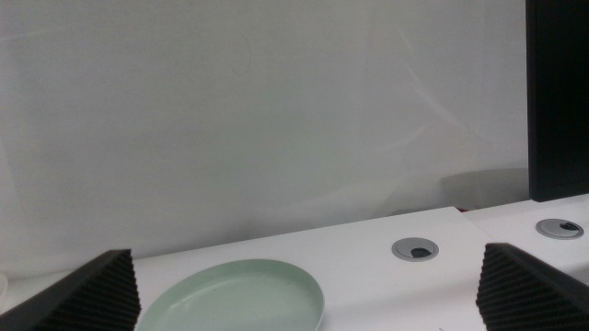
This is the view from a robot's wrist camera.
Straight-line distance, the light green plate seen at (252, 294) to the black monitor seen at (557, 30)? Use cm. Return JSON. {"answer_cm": 40.2}
